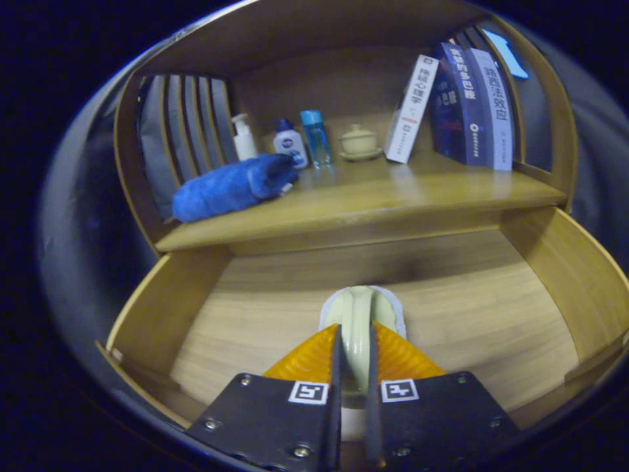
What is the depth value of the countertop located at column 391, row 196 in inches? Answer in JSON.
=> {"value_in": 7.6}
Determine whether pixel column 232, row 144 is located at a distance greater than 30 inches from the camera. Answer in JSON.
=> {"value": false}
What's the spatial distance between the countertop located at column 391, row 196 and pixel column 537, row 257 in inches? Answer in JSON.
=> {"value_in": 8.5}
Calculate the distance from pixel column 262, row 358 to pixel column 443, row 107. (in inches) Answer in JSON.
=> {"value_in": 19.5}
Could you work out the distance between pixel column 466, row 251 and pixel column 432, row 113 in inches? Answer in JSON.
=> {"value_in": 13.1}
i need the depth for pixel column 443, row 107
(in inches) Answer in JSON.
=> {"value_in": 10.2}
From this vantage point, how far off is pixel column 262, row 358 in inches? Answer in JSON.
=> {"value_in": 7.4}
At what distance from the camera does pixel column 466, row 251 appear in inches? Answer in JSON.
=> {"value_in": 9.5}
